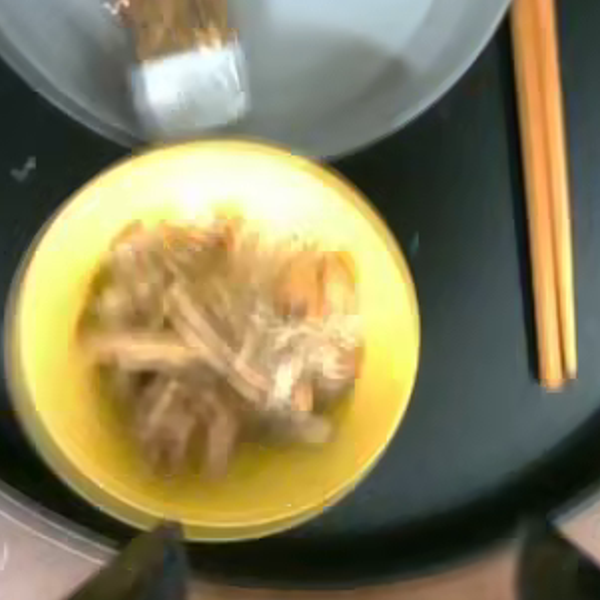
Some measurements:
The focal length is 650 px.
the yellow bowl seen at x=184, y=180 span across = 0.13 metres
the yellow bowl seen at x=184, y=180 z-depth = 0.21 metres
